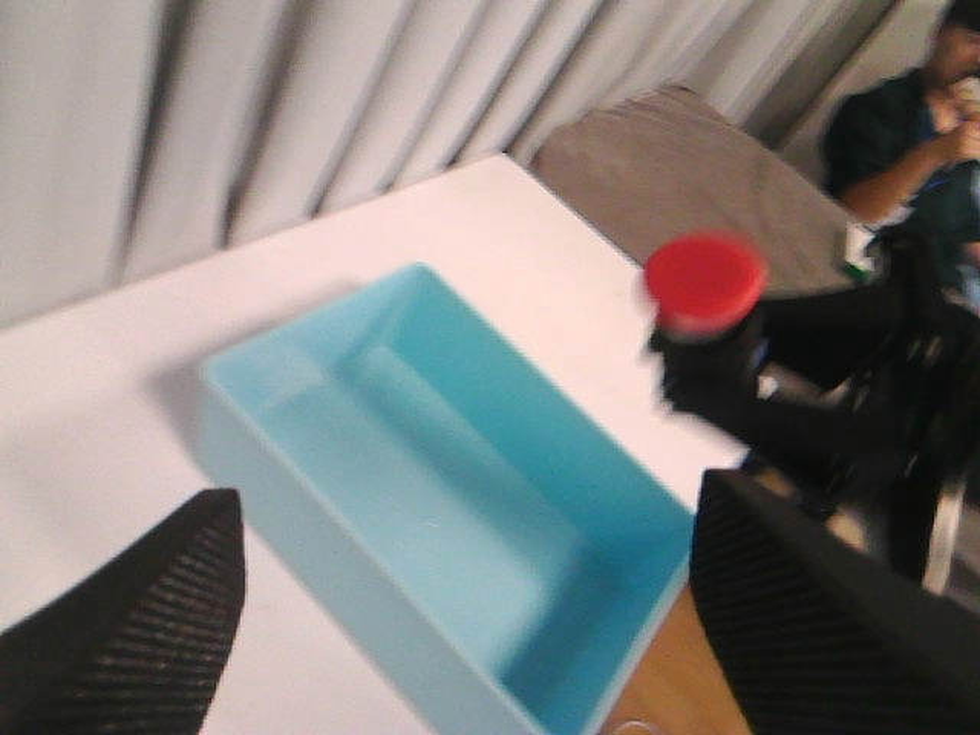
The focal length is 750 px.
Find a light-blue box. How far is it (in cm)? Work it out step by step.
Pixel: (475, 529)
Opposite edges: (335, 616), (553, 386)
Apparent span = sqrt((553 - 335)^2 + (616 - 386)^2) = 317 px
Real span: about 24.3 cm
Depth = focal length * real span / apparent span = 750 * 24.3 / 317 = 57.5 cm
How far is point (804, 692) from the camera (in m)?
0.081
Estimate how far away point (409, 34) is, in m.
0.652
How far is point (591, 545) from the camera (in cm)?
65.4
